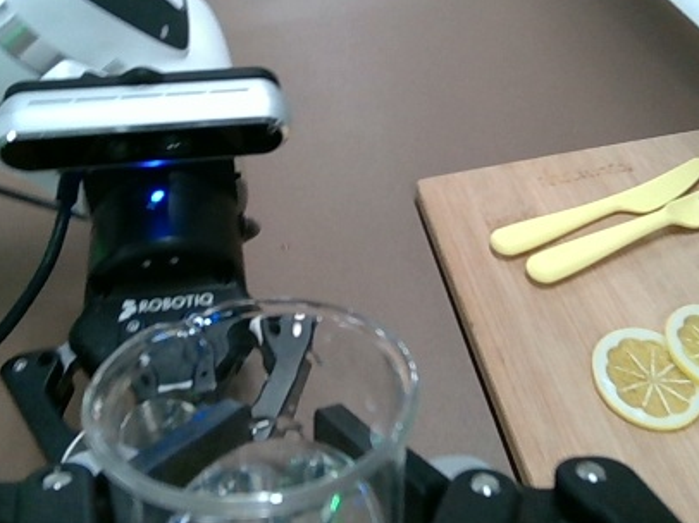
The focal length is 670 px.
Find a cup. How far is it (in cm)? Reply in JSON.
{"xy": [248, 424], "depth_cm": 14.7}
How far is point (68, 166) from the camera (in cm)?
25.6
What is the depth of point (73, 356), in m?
0.284
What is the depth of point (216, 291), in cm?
26.7
